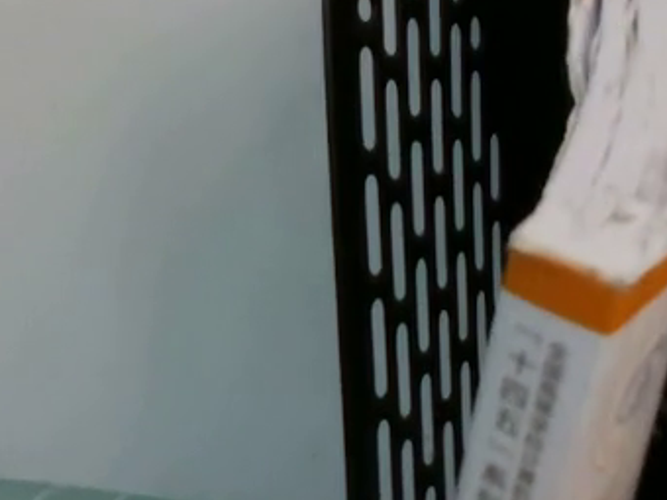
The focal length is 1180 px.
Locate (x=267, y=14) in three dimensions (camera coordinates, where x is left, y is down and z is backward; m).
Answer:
(0.023, -0.084, -0.422)

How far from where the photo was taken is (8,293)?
53.6 cm

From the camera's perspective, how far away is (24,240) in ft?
1.70

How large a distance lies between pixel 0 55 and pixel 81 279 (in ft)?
0.34

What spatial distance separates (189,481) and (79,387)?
6.7 centimetres

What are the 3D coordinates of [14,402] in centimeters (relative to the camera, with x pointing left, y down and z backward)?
(15.6, 7.5, -56.7)

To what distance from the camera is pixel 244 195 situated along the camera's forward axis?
45.7 centimetres

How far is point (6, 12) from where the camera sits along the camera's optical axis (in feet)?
1.54

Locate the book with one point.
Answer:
(585, 387)

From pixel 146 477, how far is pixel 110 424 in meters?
0.03

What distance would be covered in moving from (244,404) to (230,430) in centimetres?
1.7

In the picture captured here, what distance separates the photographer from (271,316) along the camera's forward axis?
1.558 ft

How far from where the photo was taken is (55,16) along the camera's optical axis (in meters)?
0.46

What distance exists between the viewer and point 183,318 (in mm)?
497

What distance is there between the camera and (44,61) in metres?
0.47
